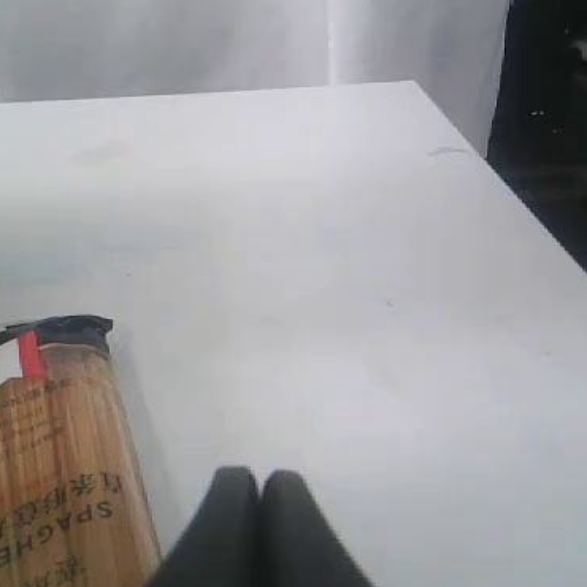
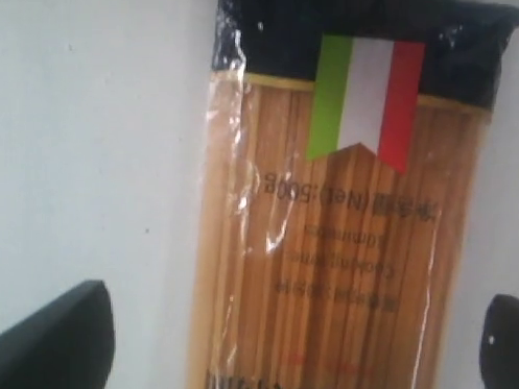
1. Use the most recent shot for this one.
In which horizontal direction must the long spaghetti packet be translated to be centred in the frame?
left
